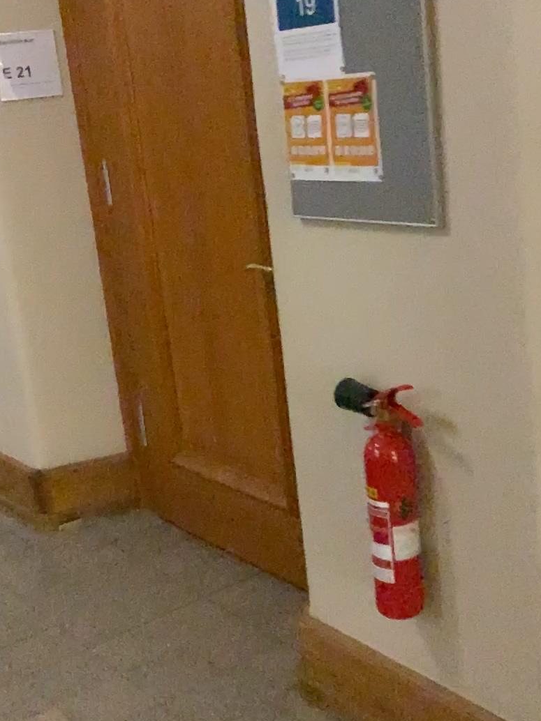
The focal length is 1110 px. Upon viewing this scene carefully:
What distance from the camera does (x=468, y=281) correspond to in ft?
6.77

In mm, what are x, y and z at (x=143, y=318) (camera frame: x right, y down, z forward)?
(-439, -146, 3834)

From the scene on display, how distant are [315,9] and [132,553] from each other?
213 centimetres

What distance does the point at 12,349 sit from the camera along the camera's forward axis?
3967 millimetres

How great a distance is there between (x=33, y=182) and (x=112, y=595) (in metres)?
1.42

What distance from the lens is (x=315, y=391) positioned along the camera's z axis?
253 cm

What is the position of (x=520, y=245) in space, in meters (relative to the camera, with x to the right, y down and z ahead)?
(0.41, -0.19, 1.83)

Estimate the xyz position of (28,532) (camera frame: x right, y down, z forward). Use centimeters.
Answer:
(-87, 62, 401)

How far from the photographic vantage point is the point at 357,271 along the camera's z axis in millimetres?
2315

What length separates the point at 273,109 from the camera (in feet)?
7.71

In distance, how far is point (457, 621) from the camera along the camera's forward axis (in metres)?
2.34

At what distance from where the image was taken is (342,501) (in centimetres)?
253

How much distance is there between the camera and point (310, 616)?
107 inches

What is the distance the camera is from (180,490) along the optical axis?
12.7ft
